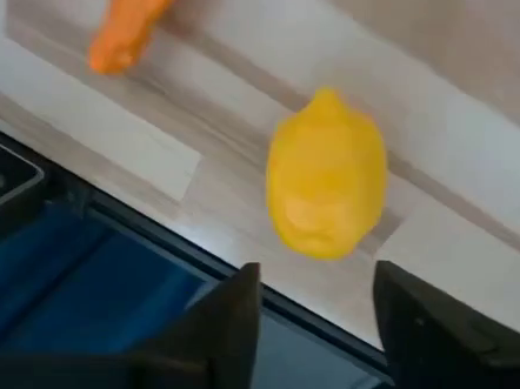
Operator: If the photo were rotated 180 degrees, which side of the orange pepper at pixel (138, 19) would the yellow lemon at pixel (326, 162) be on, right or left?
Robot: left
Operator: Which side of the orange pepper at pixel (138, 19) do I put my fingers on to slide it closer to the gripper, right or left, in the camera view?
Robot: left
